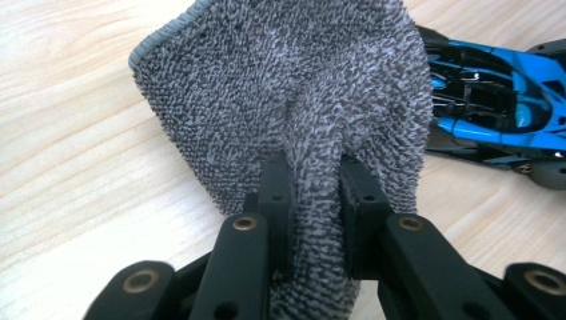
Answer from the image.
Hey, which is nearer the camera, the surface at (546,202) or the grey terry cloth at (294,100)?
Looks like the grey terry cloth at (294,100).
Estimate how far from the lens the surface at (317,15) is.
Maybe 9.6 centimetres.
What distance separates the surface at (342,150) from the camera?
That's 9.4 centimetres.
